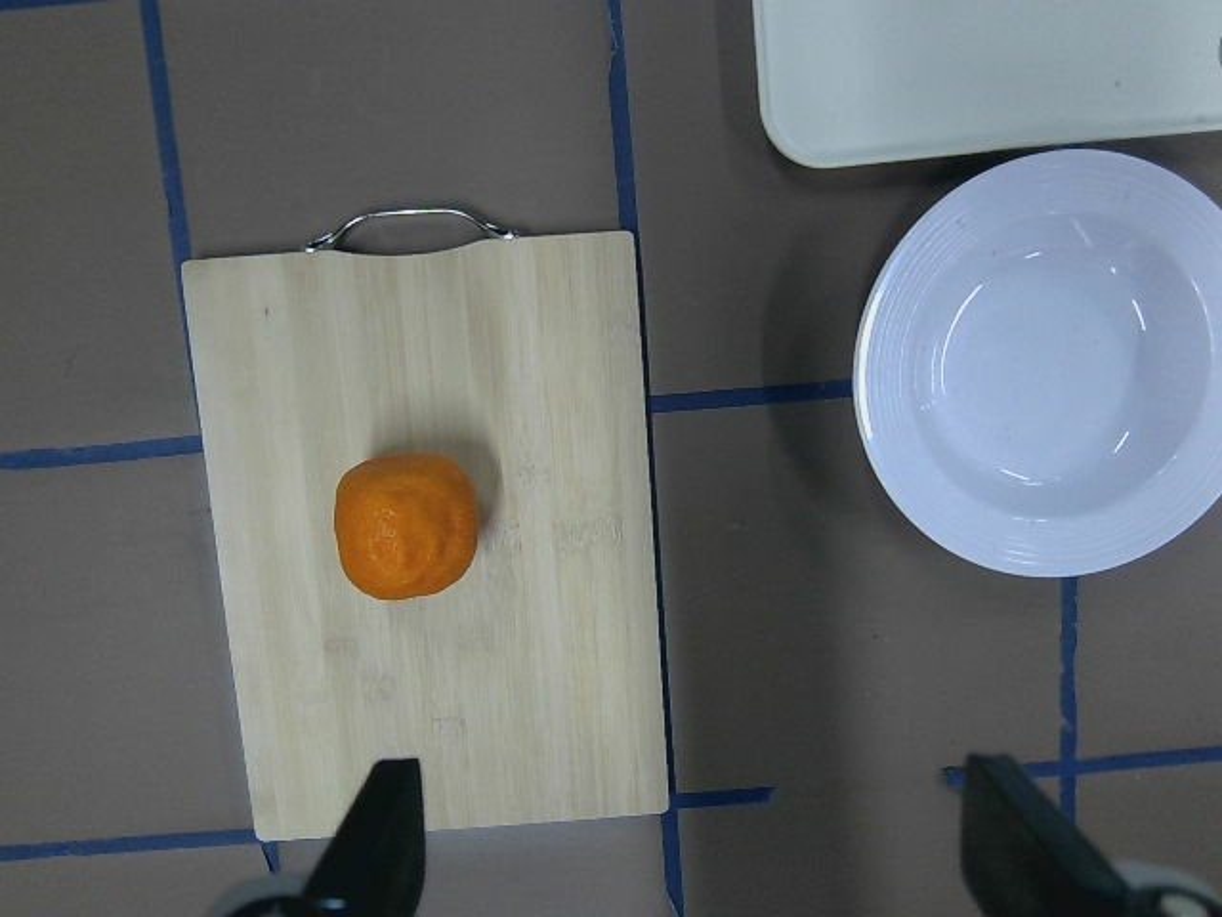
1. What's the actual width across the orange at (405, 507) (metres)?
0.069 metres.
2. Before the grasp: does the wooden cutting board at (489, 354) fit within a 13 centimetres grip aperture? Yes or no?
No.
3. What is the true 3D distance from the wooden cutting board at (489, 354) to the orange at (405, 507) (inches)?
4.1 inches.
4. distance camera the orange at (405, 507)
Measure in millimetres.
425 millimetres.
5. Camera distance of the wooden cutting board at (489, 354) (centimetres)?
48.2 centimetres.
